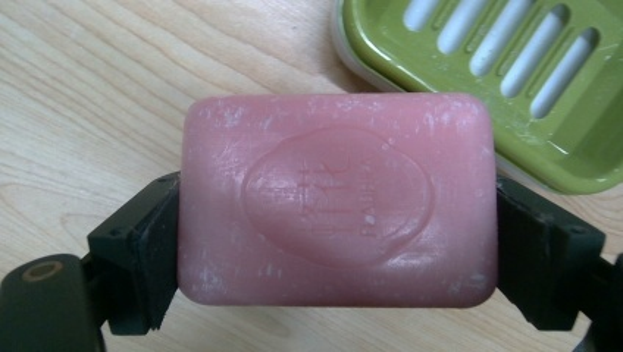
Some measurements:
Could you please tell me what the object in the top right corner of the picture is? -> A green soap dish
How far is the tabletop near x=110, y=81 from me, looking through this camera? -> 5.3in
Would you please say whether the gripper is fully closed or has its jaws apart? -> Open, with its jaws apart
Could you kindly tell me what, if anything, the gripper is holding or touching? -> A pink bar of soap
